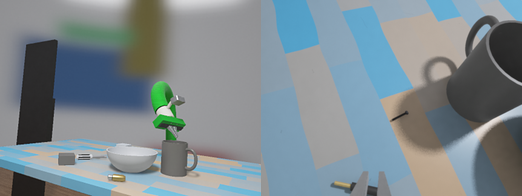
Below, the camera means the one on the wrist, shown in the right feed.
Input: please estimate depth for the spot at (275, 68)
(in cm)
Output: 25.2
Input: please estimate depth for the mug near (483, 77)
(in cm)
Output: 19.2
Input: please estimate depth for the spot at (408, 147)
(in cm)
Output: 23.3
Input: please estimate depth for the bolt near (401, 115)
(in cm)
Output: 24.4
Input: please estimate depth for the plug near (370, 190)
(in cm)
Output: 20.1
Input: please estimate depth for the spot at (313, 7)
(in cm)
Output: 30.3
